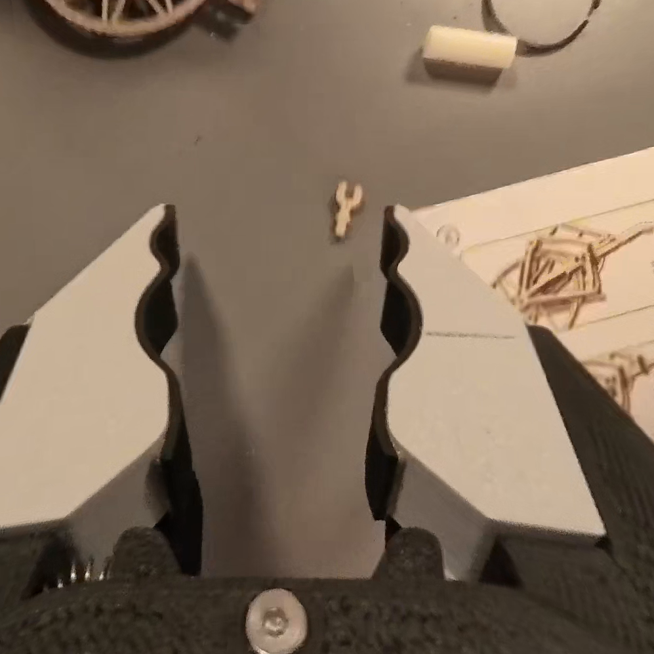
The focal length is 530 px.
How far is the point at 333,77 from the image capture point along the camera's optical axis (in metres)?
0.163

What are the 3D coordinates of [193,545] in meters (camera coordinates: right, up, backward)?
(-0.041, -0.063, -0.164)

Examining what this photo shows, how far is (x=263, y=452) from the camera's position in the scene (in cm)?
16.5

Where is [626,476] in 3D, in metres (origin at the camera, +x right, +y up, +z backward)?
(0.037, -0.018, -0.074)

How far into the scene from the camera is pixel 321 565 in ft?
0.551

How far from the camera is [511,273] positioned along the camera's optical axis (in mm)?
158

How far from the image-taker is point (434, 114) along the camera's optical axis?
16.7cm

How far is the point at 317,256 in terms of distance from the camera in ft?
0.541

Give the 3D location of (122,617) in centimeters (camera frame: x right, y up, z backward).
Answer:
(-2.0, -2.7, -5.3)

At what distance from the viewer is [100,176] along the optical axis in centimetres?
15.7

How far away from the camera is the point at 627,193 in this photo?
0.159m

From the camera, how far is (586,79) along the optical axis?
0.171 m
